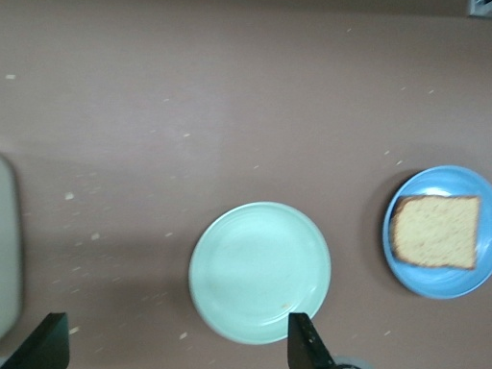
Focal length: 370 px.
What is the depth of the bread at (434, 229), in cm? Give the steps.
Real size ≈ 10.3 cm
Edge pixels: (432, 266), (436, 196)
Apparent size = sqrt((436 - 432)^2 + (266 - 196)^2) = 70 px
Distance from the camera = focal length * real size / apparent size = 370 * 10.3 / 70 = 54.4 cm
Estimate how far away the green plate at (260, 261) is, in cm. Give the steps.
Real size ≈ 20.3 cm
Edge pixels: (201, 316), (316, 227)
Apparent size = sqrt((316 - 201)^2 + (316 - 227)^2) = 145 px
Distance from the camera = focal length * real size / apparent size = 370 * 20.3 / 145 = 51.8 cm
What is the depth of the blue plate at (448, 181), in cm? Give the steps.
Real size ≈ 19.6 cm
Edge pixels: (444, 166), (444, 298)
Apparent size = 298 - 166 = 132 px
Distance from the camera = focal length * real size / apparent size = 370 * 19.6 / 132 = 54.9 cm
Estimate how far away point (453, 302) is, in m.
0.57
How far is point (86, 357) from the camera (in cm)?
51.2
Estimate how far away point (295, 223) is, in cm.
53.0
